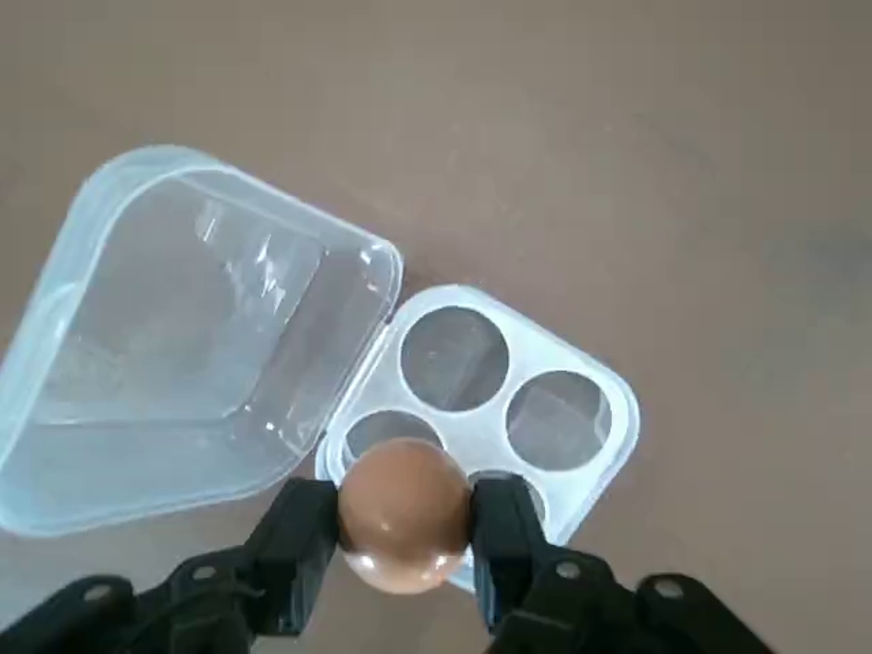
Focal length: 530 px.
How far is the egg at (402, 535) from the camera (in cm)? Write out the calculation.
Physical size ≈ 3.7 cm
Endpoints: (400, 593), (406, 439)
Size in pixels = √((406 − 400)² + (593 − 439)²) = 154 px
Distance from the camera = focal length × physical size / size in pixels = 530 × 3.7 / 154 = 12.7 cm
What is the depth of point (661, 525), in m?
0.24
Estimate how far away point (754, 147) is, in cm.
21.2
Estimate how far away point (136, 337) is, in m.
0.14
